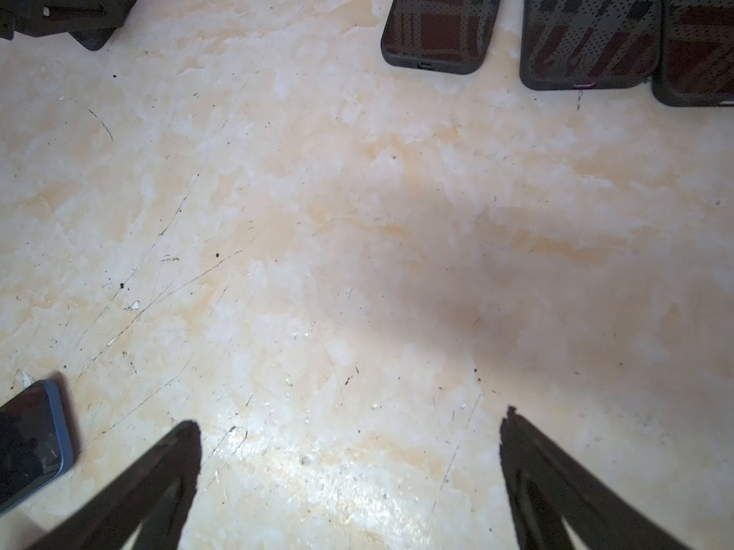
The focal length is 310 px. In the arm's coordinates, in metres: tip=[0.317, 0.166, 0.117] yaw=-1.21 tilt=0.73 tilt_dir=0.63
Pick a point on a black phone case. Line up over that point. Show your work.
Black phone case: pixel (590, 42)
Going straight down, the gripper lands at: (384, 393)
Error right in the image ≈ 0.135 m
Error up in the image ≈ 0.199 m
Image right, in the arm's axes = (cos(yaw), sin(yaw)) = (cos(-1.21), sin(-1.21)) = (0.353, -0.936)
Image up, in the arm's axes = (-sin(yaw), cos(yaw)) = (0.936, 0.353)
Move = error right · image right + error up · image up = 0.135 · (0.353, -0.936) + 0.199 · (0.936, 0.353) = (0.234, -0.056) m
New position = tip + move = (0.317, 0.166) + (0.234, -0.056) = (0.551, 0.110) m
Length of the move = √(0.234² + (-0.056)²) = 0.241 m
Already lined up (within 0.02 m)? 0.241 ≥ 0.02, so no
